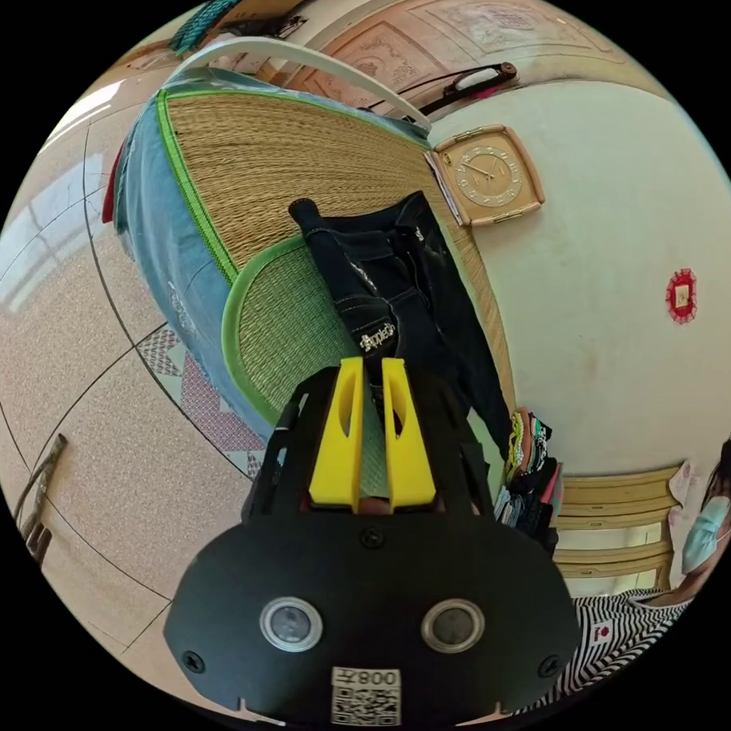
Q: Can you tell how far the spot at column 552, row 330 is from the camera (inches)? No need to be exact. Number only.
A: 41
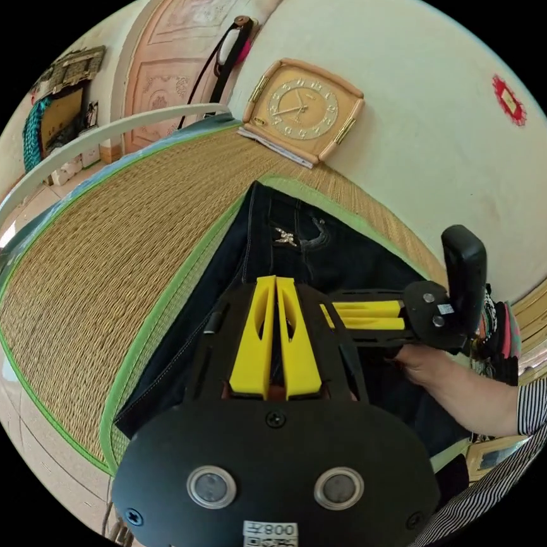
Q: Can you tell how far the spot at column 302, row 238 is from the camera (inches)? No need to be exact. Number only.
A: 13
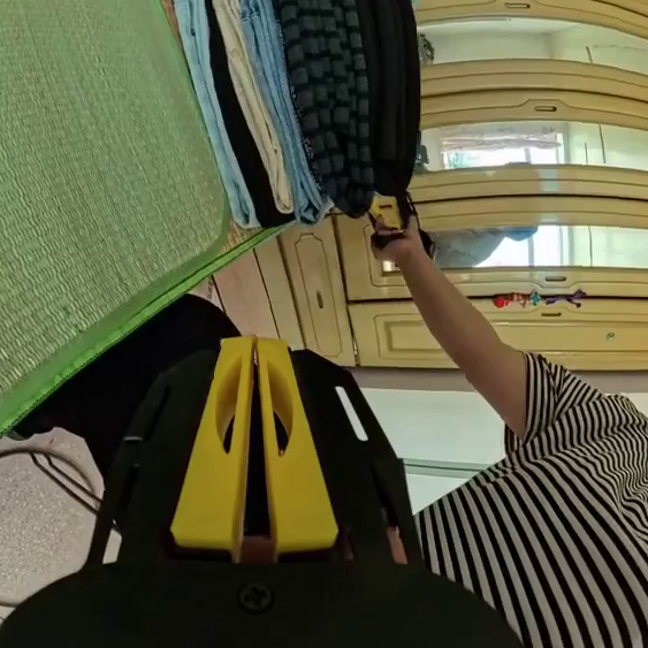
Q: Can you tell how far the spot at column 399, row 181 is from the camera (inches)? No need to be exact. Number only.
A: 19
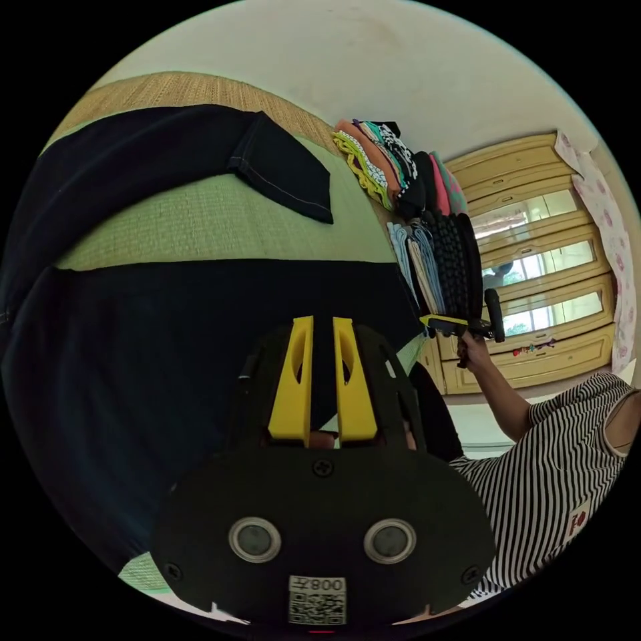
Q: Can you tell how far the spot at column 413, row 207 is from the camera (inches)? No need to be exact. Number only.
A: 25
